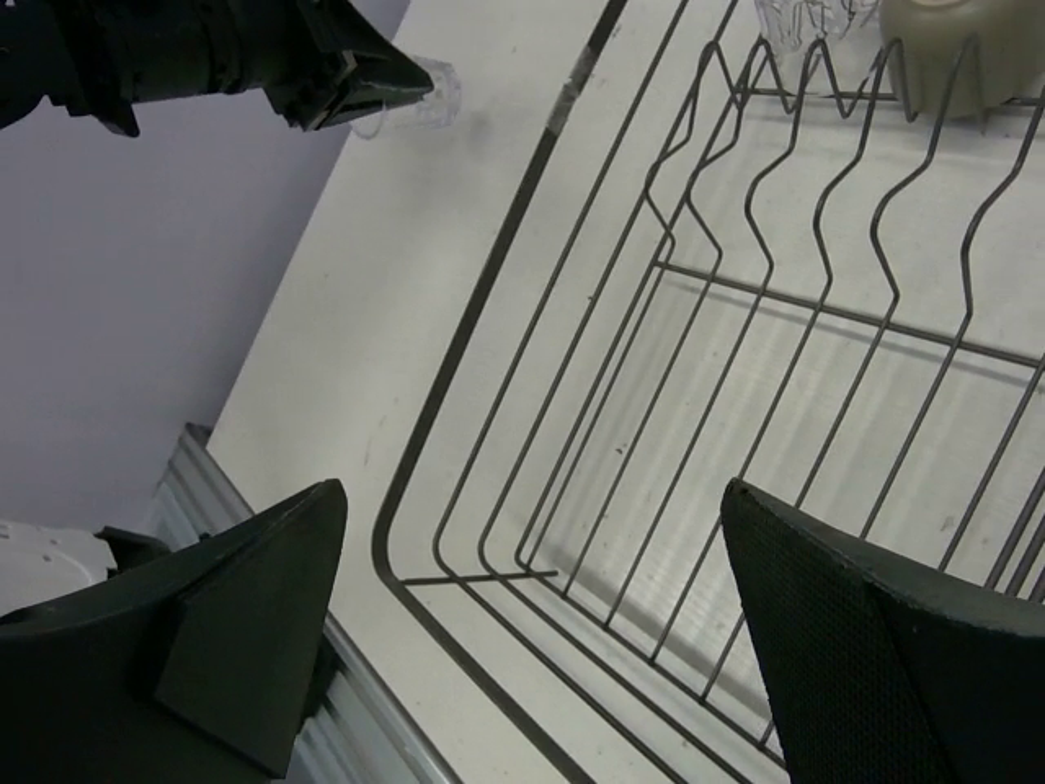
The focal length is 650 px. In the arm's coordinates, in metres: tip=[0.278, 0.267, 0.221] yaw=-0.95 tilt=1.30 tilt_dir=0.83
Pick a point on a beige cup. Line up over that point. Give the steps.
Beige cup: pixel (934, 28)
Spot straight below the gripper: (801, 559)
Gap right in the picture ≈ 0.103 m
Gap up in the picture ≈ 0.193 m
Picture right, in the arm's axes = (cos(yaw), sin(yaw)) = (cos(-0.95), sin(-0.95)) = (0.582, -0.813)
Picture up, in the arm's axes = (-sin(yaw), cos(yaw)) = (0.813, 0.582)
Move = gap right · picture right + gap up · picture up = 0.103 · (0.582, -0.813) + 0.193 · (0.813, 0.582) = (0.217, 0.029) m
Goal = tip + move = (0.278, 0.267) + (0.217, 0.029) = (0.495, 0.296) m
Distance to move = √(0.217² + 0.029²) = 0.219 m
Already lined up (within 0.02 m)? 0.219 ≥ 0.02, so no
